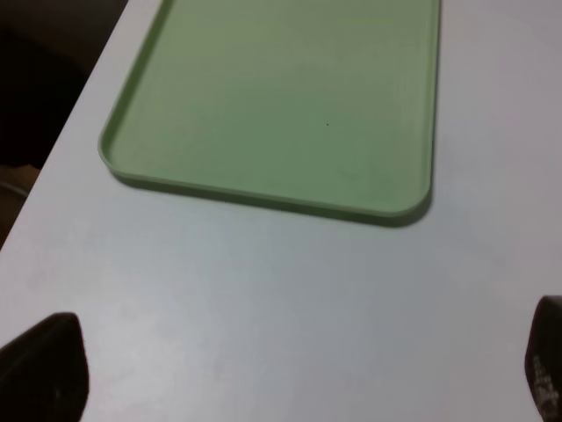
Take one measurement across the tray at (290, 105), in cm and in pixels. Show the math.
Physical size ≈ 24.1 cm
Opposite edges: (118, 98), (434, 113)
Size in pixels = √((434 − 118)² + (113 − 98)²) = 316 px
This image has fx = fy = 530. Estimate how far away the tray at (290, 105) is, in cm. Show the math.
Depth = focal length × physical size ÷ size in pixels = 530 × 24.1 ÷ 316 = 40.4 cm
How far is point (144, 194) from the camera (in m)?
0.382
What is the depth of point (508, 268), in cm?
34.6
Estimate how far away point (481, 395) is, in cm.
30.8
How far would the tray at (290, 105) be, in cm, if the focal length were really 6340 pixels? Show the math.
Depth = focal length × physical size ÷ size in pixels = 6340 × 24.1 ÷ 316 = 483.5 cm
